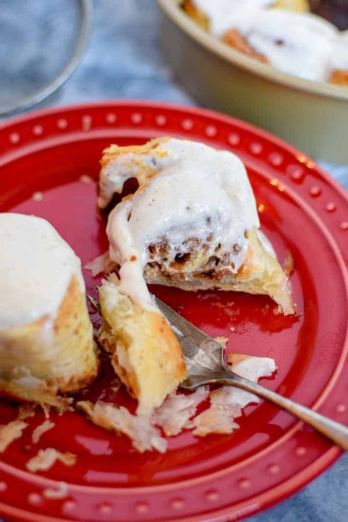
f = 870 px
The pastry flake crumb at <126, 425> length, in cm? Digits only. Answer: 5
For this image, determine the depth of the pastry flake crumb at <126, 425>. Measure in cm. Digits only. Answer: 41
